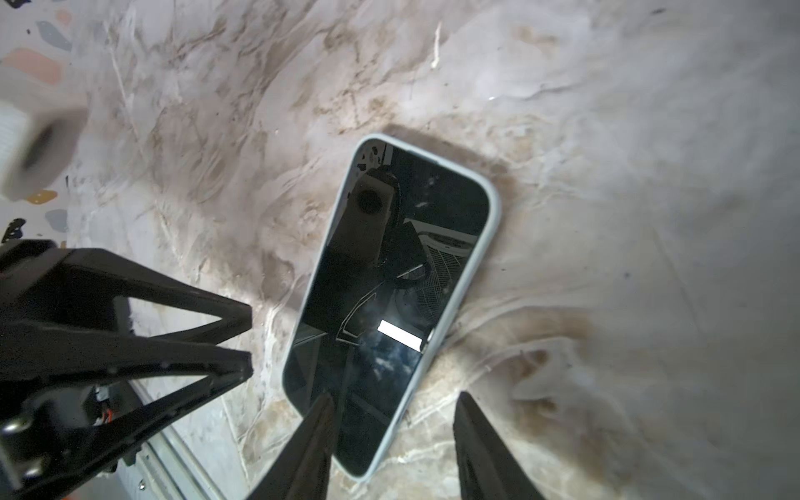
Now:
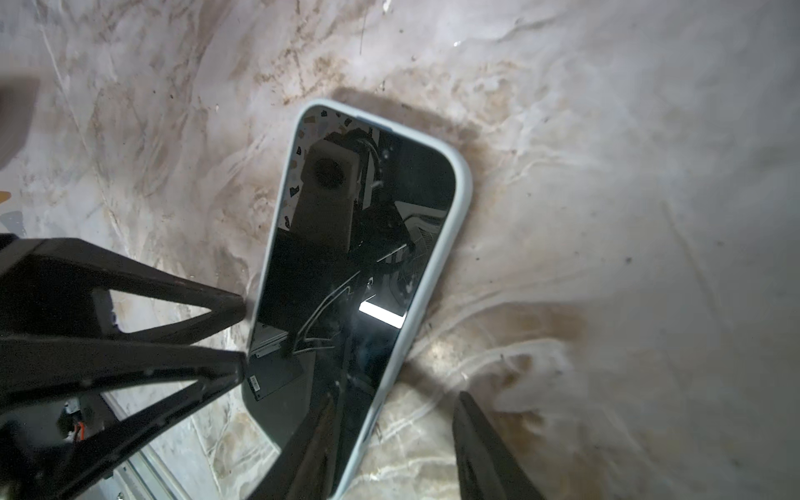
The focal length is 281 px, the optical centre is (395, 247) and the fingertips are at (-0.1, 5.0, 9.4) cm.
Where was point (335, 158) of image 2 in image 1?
[376, 189]
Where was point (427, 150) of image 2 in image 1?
[465, 179]
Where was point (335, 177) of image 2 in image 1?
[373, 204]
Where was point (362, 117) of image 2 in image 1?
[410, 150]
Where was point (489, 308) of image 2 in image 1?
[511, 311]
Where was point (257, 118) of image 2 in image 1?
[314, 143]
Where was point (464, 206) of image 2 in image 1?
[495, 226]
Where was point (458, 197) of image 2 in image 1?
[492, 218]
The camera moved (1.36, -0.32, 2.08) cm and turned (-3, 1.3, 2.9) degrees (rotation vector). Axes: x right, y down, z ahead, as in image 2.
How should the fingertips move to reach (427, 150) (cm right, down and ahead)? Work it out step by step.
Same point in image 1: (465, 179)
Lens distortion: small
Corrected for the turn = (465, 179) rotated by (3, -1.3, -2.9) degrees = (455, 160)
Shift in x = 455 - 427 = 28 px
Pixels from centre = 455 - 395 = 60 px
Depth = (focal length * move right - pixels from centre * move ahead) / shift = (281 * 1.36 - 60 * 2.08) / 28 = (382.16 - 124.8) / 28 = 257.36 / 28 = 9.2 cm
Right of the camera ~ 1.1 cm
Down from the camera ~ -3.0 cm
Offset = (right, down, depth) - fingertips = (1.1, -3.0, 9.2) - (-0.1, 5.0, 9.4) = (1.2, -8.0, -0.2) cm
If I closed now, would that point be between the fingertips? no
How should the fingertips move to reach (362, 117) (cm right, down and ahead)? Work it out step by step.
Same point in image 1: (410, 150)
Lens distortion: small
Corrected for the turn = (410, 150) rotated by (3, -1.3, -2.9) degrees = (398, 133)
Shift in x = 398 - 362 = 36 px
Pixels from centre = 398 - 395 = 3 px
Depth = (focal length * move right - pixels from centre * move ahead) / shift = (281 * 1.36 - 3 * 2.08) / 36 = (382.16 - 6.24) / 36 = 375.92 / 36 = 10.4 cm
Right of the camera ~ -1.2 cm
Down from the camera ~ -4.5 cm
Offset = (right, down, depth) - fingertips = (-1.2, -4.5, 10.4) - (-0.1, 5.0, 9.4) = (-1.1, -9.5, 1.0) cm
If I closed now, would that point be between the fingertips? no
